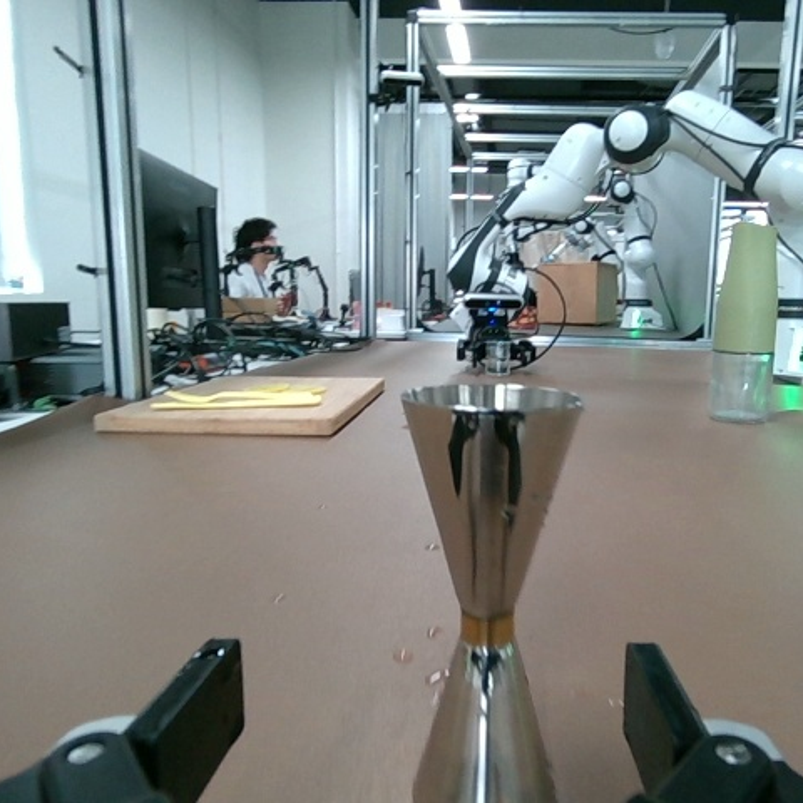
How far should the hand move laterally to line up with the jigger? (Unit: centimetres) right by 1.4 centimeters
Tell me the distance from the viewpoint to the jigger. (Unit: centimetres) roughly 15.0 centimeters
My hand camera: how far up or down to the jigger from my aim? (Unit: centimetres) up by 5.6 centimeters
